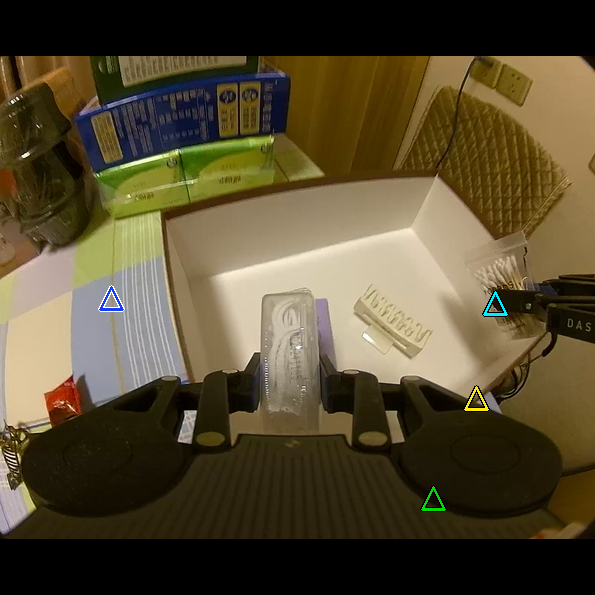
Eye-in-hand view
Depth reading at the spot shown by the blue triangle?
29.7 cm

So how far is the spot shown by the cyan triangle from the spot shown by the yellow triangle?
7.8 cm

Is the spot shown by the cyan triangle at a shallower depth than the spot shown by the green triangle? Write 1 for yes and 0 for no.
0

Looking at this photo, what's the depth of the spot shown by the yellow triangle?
15.4 cm

